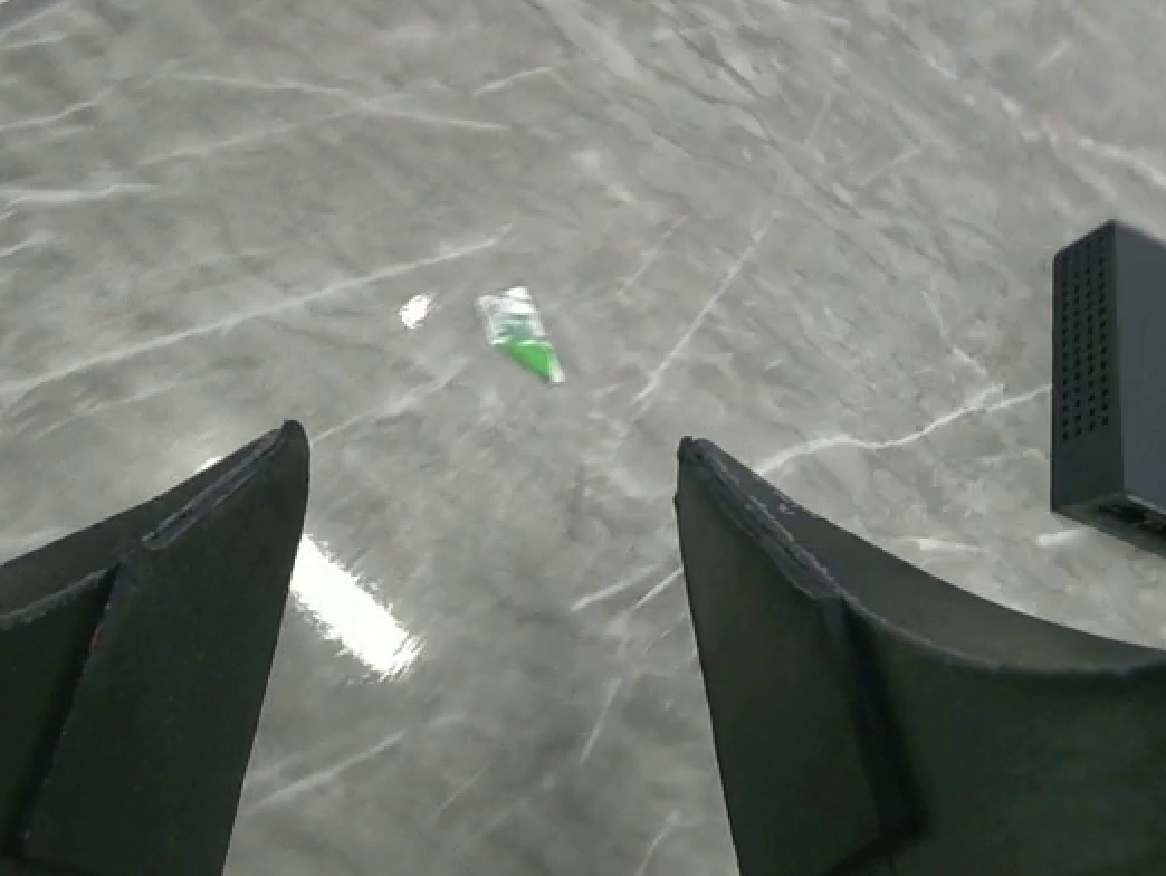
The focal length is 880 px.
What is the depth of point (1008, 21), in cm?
36.0
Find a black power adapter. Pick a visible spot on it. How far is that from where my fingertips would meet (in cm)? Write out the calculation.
Where the fingertips would meet: pixel (489, 454), depth ≈ 14.9 cm
Black power adapter: pixel (1144, 316), depth ≈ 27.5 cm
Forward = object depth − fingertip depth = 27.5 − 14.9 = 12.6 cm
Right of the fingertips ≈ 20.3 cm
Down from the fingertips ≈ -2.8 cm
Total distance = √(forward² + right² + down²) = √(12.6² + 20.3² + (-2.8)²) = 24.1 cm
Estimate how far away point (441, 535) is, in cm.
21.1
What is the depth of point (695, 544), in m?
0.135
